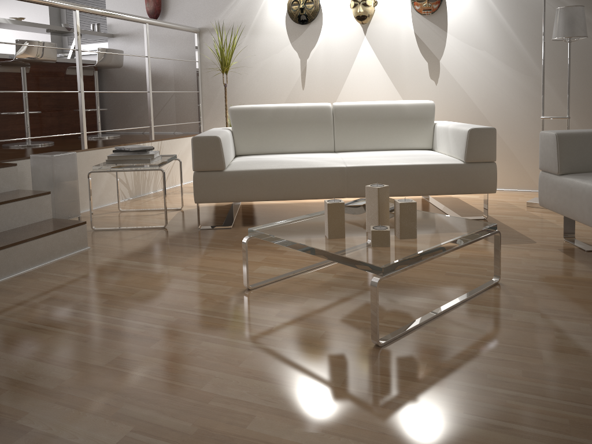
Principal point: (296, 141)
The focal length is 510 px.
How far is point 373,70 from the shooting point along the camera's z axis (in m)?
4.36

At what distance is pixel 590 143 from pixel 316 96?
253 centimetres

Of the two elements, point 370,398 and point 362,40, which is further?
point 362,40

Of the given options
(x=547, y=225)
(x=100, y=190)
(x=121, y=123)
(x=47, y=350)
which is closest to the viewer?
(x=47, y=350)

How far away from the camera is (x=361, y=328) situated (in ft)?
5.59

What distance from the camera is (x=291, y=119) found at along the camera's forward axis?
3.53 meters

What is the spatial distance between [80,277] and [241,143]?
149 cm

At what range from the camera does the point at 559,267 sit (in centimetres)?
223

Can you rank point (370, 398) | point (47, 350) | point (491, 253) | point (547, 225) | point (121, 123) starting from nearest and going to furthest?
point (370, 398) → point (47, 350) → point (491, 253) → point (547, 225) → point (121, 123)

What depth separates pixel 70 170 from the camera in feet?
10.4

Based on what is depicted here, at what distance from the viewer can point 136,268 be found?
2382mm

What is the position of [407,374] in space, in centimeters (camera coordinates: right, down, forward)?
(31, 65, 141)

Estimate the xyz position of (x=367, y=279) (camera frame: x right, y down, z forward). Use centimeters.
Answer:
(30, 59, 215)

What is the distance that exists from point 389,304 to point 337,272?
40 centimetres

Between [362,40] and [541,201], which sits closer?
[541,201]

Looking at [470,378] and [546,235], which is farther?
[546,235]

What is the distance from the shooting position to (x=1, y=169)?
9.21ft

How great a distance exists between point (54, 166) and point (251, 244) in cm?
133

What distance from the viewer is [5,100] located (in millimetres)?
4482

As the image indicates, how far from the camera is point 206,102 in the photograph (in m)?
5.05

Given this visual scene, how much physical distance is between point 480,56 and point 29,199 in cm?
332

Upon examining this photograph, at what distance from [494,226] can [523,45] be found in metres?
2.35

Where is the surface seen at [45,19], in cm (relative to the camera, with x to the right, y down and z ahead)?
(-287, -139, 581)
